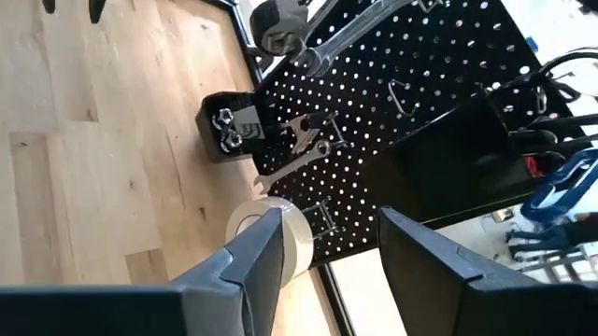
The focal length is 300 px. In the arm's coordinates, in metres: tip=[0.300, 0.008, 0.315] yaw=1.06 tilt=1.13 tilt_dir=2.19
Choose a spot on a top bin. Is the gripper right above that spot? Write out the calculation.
Top bin: pixel (448, 153)
Where the gripper would land: (101, 320)
Error right in the picture ≈ 0.155 m
Error up in the picture ≈ 0.111 m
Picture right, in the arm's axes = (cos(yaw), sin(yaw)) = (cos(1.06), sin(1.06)) = (0.489, 0.872)
Picture up, in the arm's axes = (-sin(yaw), cos(yaw)) = (-0.872, 0.489)
Move = error right × picture right + error up × picture up = 0.155 × (0.489, 0.872) + 0.111 × (-0.872, 0.489) = (-0.021, 0.189) m
New position = tip + move = (0.300, 0.008) + (-0.021, 0.189) = (0.279, 0.197) m
Length of the move = √((-0.021)² + 0.189²) = 0.190 m
Lined up (within 0.02 m)? 0.190 ≥ 0.02, so no
